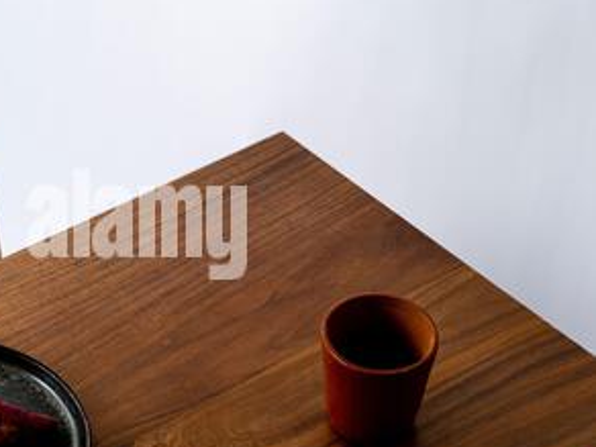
- I'm curious how wide the wooden cup is. Give it in meters.
- 0.07 metres.
- Estimate the camera's range to the wooden cup. Give it in meters.
- 1.38 metres.
- What is the length of the wooden cup at its widest or tallest, whichever is longer in meters?
- 0.10 metres.
- Okay, and how long is the brown lacquered cup rim located at (x=388, y=299) in meters?
- 0.08 metres.
